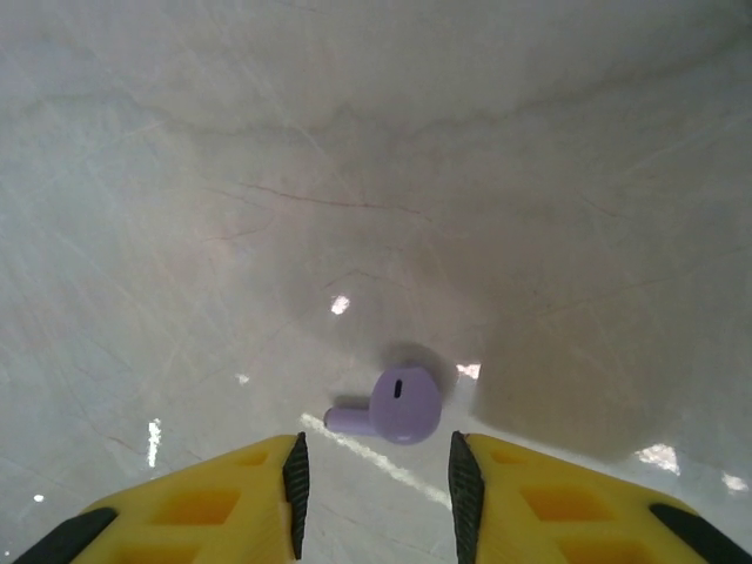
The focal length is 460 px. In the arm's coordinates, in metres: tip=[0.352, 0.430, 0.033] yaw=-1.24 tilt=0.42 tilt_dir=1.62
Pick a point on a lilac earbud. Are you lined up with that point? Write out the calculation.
Lilac earbud: pixel (403, 414)
Going straight down, the gripper lands at: (392, 433)
Gap right in the picture ~ 0.001 m
Gap up in the picture ~ 0.004 m
Picture right, in the arm's axes = (cos(yaw), sin(yaw)) = (cos(-1.24), sin(-1.24)) = (0.325, -0.946)
Picture up, in the arm's axes = (-sin(yaw), cos(yaw)) = (0.946, 0.325)
Move = gap right * picture right + gap up * picture up = 0.001 * (0.325, -0.946) + 0.004 * (0.946, 0.325) = (0.004, 0.000) m
Goal = tip + move = (0.352, 0.430) + (0.004, 0.000) = (0.356, 0.430) m
Length of the move = sqrt(0.004**2 + 0.000**2) = 0.004 m
Lined up (within 0.02 m)? 0.004 < 0.02, so yes
